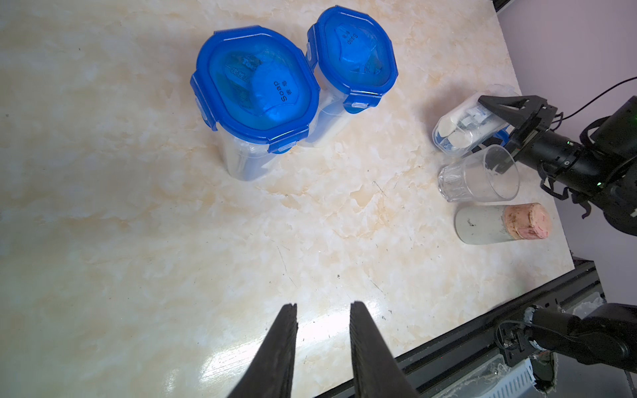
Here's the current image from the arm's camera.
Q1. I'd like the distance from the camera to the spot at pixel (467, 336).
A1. 365 mm

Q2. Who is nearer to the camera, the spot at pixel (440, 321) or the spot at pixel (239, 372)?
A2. The spot at pixel (239, 372)

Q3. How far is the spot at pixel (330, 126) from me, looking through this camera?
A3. 266 mm

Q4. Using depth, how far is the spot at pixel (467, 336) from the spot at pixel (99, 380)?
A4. 474 mm

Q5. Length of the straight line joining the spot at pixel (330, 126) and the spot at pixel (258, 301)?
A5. 212 mm

